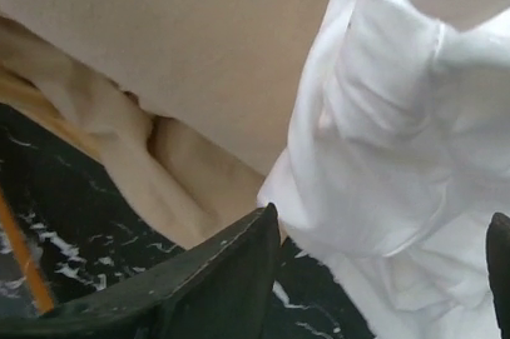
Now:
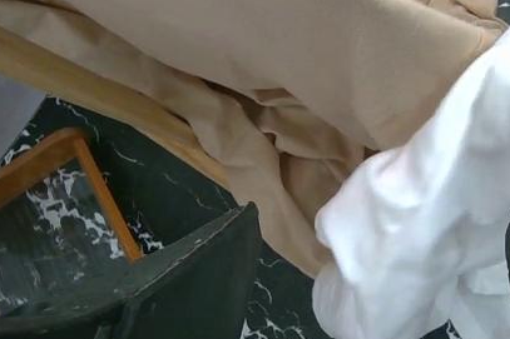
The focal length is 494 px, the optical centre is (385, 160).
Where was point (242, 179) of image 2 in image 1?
[110, 149]
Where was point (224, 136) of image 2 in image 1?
[80, 99]
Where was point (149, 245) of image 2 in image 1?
[42, 237]
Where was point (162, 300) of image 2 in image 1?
on the gripper
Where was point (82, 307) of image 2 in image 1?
on the gripper
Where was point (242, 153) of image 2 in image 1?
[101, 117]
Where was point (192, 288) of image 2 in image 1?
on the gripper
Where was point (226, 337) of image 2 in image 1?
on the gripper
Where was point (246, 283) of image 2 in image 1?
on the gripper
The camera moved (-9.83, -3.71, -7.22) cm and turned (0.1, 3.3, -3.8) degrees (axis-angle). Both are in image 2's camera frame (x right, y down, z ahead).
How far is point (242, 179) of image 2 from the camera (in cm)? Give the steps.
Same point in image 1: (110, 149)
Lens distortion: small
With the camera's turn undone = (110, 149) rotated by (-0.1, -3.3, 3.8) degrees = (73, 130)
Disparity in x = 73 - 242 = -169 px
Pixels from centre = 73 - 385 = -312 px
Depth = (focal length × move right - pixels from centre × move ahead) / disparity = (494 × (-9.83) - (-312) × (-7.22)) / (-169) = (-4856.02 - 2252.64) / (-169) = -7108.66 / (-169) = 42.1 cm
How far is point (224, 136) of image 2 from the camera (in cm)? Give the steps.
Same point in image 1: (80, 99)
Lens distortion: small
With the camera's turn undone = (80, 99) rotated by (-0.1, -3.3, 3.8) degrees = (44, 76)
Disparity in x = 44 - 224 = -180 px
Pixels from centre = 44 - 385 = -341 px
Depth = (focal length × move right - pixels from centre × move ahead) / disparity = (494 × (-9.83) - (-341) × (-7.22)) / (-180) = (-4856.02 - 2462.02) / (-180) = -7318.04 / (-180) = 40.7 cm
